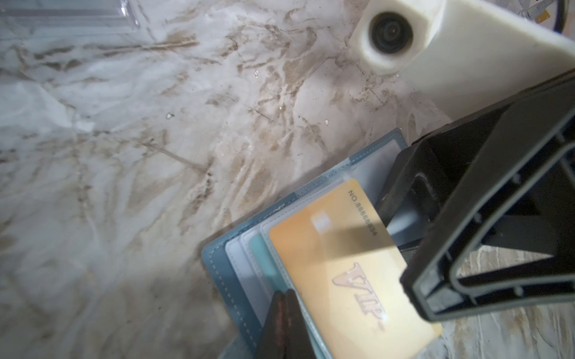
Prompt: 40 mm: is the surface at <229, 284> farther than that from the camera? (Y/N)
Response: Y

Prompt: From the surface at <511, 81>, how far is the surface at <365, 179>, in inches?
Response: 3.0 in

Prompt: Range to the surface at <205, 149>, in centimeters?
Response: 11.4 cm

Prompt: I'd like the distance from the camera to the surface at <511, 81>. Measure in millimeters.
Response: 91 mm

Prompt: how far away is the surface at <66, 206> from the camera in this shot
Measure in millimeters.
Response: 86 mm

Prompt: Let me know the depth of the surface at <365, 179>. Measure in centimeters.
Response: 12.9 cm

